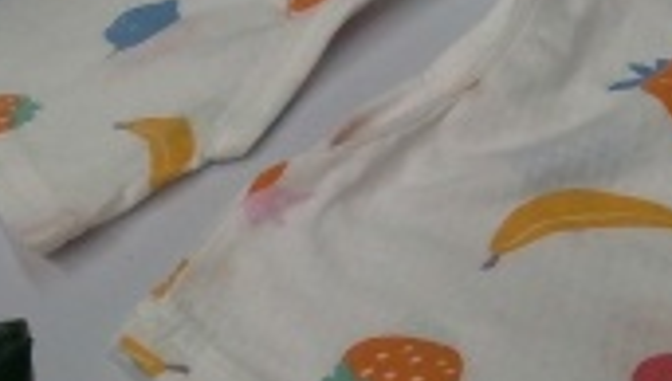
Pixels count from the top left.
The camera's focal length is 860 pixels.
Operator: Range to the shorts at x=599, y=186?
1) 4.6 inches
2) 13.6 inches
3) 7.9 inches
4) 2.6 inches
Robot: 3
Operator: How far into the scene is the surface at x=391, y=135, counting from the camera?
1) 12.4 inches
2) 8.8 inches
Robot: 2
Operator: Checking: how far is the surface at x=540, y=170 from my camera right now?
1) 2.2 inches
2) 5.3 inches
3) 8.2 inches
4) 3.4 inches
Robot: 3
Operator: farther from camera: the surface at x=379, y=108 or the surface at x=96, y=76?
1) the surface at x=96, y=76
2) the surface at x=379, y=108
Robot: 1
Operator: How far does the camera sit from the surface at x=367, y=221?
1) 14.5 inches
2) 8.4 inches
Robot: 2
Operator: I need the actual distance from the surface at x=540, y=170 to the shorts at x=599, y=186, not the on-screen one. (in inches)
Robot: 0.6 inches.
